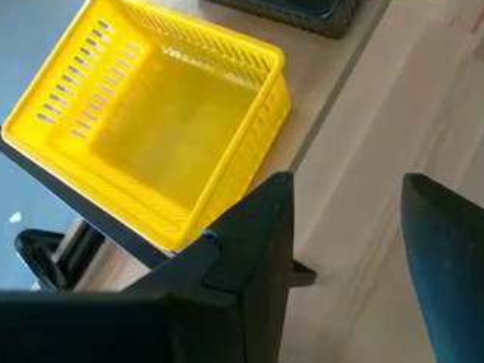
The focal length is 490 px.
sideways move needed to align with the yellow basket near (148, 114)? Round it. Write numbers in words.
thirteen centimetres to the left
